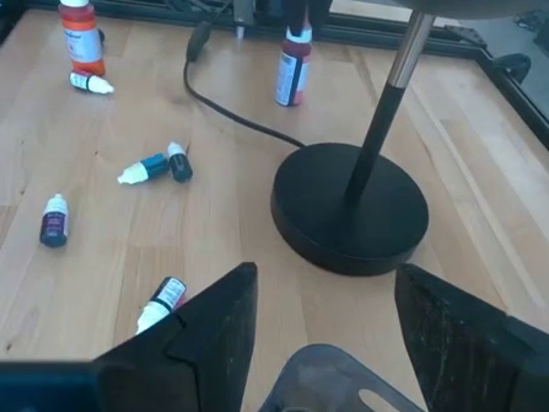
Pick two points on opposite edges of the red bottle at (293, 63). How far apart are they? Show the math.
True size ≈ 7.9 cm
Edge pixels: (288, 104), (298, 36)
Apparent size = √((298 − 288)² + (104 − 36)²) = 69 px
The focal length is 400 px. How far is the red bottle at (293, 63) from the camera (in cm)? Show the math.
Distance = focal length × true size ÷ apparent size = 400 × 7.9 ÷ 69 = 45.8 cm
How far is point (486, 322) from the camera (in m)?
0.07
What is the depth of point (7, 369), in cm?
3.6
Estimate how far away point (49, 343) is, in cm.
26.8
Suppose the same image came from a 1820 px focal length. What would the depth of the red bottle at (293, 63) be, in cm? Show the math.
Distance = focal length × true size ÷ apparent size = 1820 × 7.9 ÷ 69 = 208.4 cm
